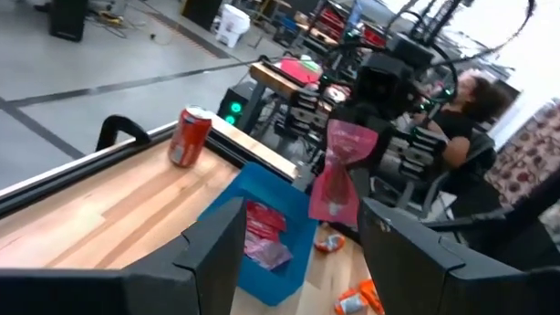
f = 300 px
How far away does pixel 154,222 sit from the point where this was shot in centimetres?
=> ~48.2 centimeters
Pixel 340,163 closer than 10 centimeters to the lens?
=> No
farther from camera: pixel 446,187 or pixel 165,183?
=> Pixel 446,187
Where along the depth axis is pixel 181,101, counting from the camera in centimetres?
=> ~287.1 centimeters
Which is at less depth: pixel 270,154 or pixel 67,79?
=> Pixel 270,154
